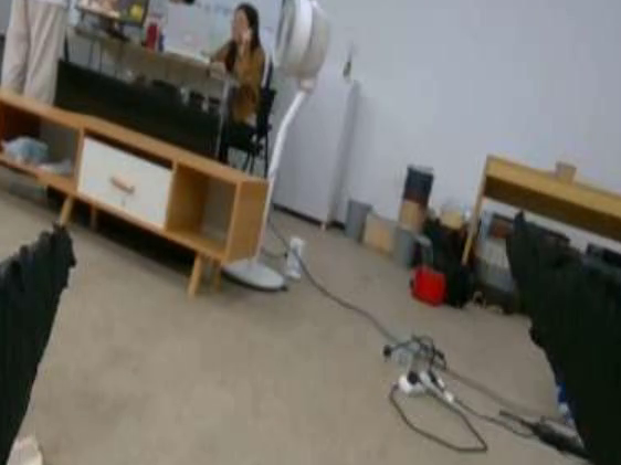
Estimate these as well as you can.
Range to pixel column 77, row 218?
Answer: 253 cm
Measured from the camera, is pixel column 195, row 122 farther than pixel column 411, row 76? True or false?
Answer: false
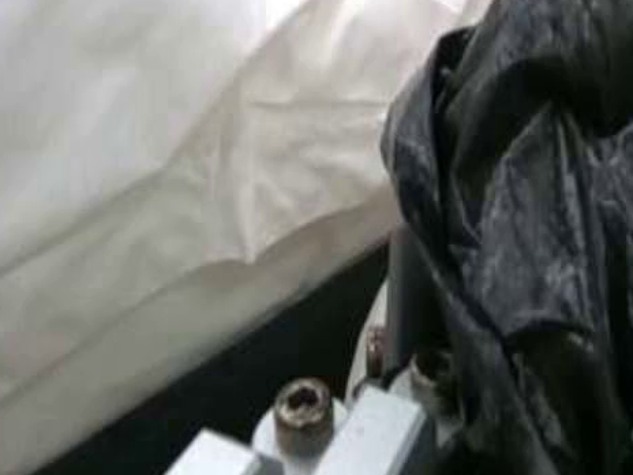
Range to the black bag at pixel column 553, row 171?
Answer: 10 cm
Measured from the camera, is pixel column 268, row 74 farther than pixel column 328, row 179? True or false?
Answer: false
